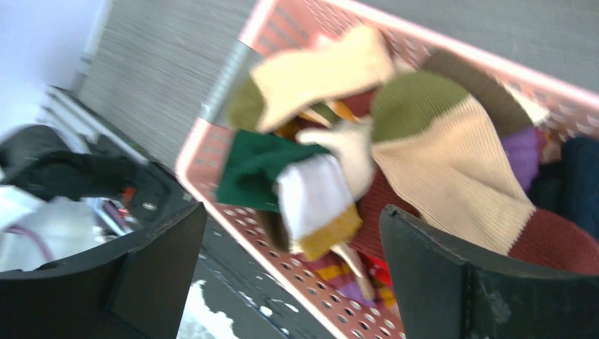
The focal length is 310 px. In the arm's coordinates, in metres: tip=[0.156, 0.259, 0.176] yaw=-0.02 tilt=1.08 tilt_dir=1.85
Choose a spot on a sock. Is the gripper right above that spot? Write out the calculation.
Sock: pixel (321, 219)
Where the gripper would land: (335, 211)
Error right in the image: about -0.008 m
Error up in the image: about -0.005 m
Image right, in the arm's axes = (cos(yaw), sin(yaw)) = (cos(-0.02), sin(-0.02)) = (1.000, -0.020)
Image up, in the arm's axes = (-sin(yaw), cos(yaw)) = (0.020, 1.000)
Move = error right * image right + error up * image up = -0.008 * (1.000, -0.020) + (-0.005) * (0.020, 1.000) = (-0.008, -0.005) m
Target = tip + move = (0.156, 0.259) + (-0.008, -0.005) = (0.148, 0.254) m
Length of the move = sqrt((-0.008)^2 + (-0.005)^2) = 0.009 m
Lined up (within 0.02 m)? 0.009 < 0.02, so yes
